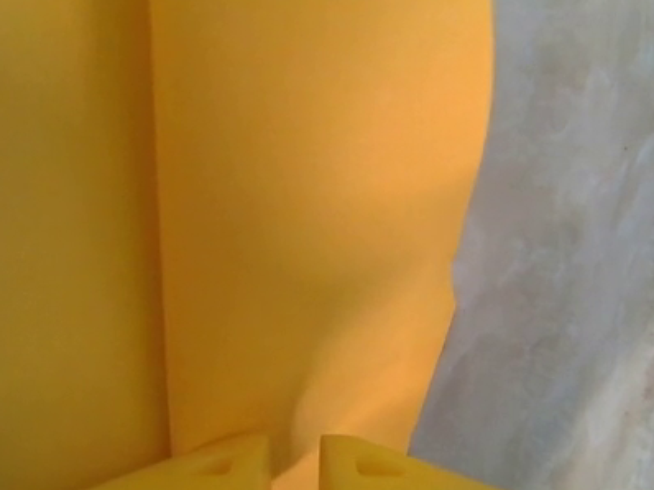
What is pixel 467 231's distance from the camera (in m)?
0.135

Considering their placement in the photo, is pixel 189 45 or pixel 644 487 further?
pixel 644 487

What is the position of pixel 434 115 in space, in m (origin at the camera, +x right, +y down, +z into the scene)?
(0.019, -0.023, 0.116)

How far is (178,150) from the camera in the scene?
0.253ft

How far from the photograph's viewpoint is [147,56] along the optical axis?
2.85 inches

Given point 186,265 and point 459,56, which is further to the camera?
point 459,56

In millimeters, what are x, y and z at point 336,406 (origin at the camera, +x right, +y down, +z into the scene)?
(1, 26, 107)

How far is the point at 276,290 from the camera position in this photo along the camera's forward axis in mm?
92

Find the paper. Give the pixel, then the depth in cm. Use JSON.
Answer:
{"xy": [299, 157], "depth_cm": 9.2}

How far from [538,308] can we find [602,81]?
64 millimetres

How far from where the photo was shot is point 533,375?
174 millimetres

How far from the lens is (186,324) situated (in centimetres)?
8.3

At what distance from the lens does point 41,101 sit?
0.211ft

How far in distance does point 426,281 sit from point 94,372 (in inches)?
2.69

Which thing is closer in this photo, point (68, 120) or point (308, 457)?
point (68, 120)

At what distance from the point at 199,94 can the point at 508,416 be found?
12.5 cm

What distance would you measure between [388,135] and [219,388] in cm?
4.9

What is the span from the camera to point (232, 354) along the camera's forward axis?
89 millimetres
